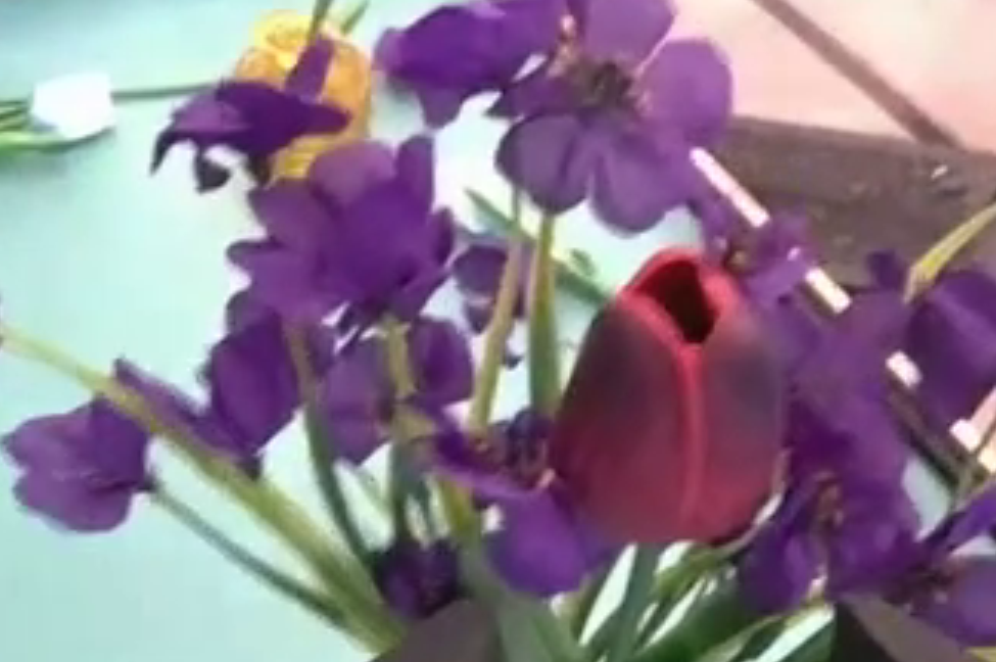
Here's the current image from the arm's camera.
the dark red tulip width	1.2 inches
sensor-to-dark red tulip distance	5.2 inches
